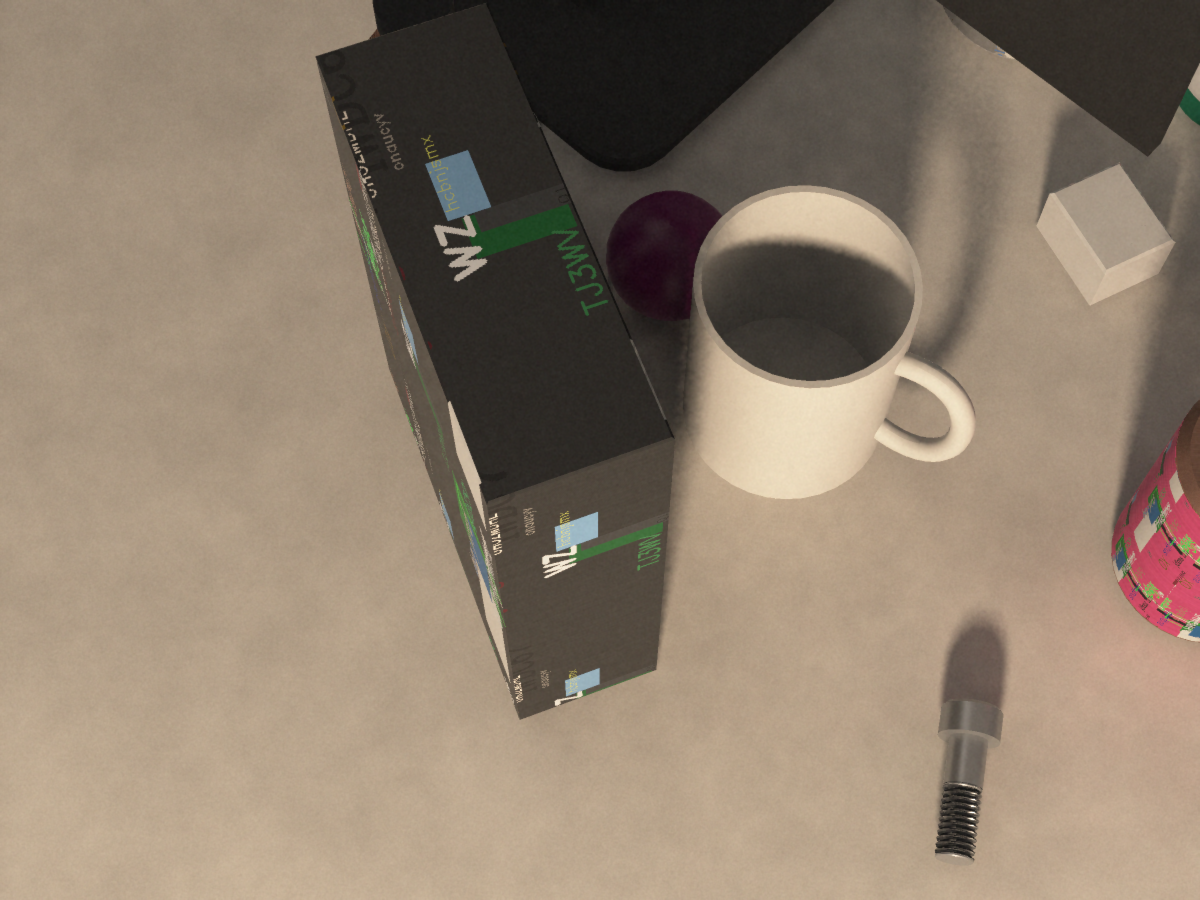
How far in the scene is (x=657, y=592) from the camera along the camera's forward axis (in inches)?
28.00

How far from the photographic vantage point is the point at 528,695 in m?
0.768

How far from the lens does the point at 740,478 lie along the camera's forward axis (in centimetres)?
82.6

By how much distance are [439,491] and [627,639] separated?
0.349 feet

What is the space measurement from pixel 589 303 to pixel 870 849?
0.289 meters

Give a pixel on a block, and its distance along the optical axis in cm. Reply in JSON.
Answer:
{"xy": [1105, 233], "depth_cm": 84.9}

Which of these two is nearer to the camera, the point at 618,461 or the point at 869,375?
the point at 618,461

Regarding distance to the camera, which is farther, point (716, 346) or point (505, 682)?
point (505, 682)

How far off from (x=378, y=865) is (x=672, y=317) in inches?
10.28

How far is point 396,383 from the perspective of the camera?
839 millimetres

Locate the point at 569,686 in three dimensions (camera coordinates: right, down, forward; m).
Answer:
(-0.012, 0.095, 0.778)

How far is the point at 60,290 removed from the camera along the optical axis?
2.869 feet

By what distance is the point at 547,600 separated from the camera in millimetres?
674

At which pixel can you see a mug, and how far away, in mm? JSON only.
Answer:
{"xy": [807, 321], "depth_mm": 863}

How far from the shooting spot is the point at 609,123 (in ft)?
2.942

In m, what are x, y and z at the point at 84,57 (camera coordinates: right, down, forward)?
(-0.245, -0.186, 0.924)

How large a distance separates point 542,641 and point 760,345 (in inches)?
8.17

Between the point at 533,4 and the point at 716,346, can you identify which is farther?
the point at 533,4

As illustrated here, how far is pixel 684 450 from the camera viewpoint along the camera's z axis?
843 millimetres
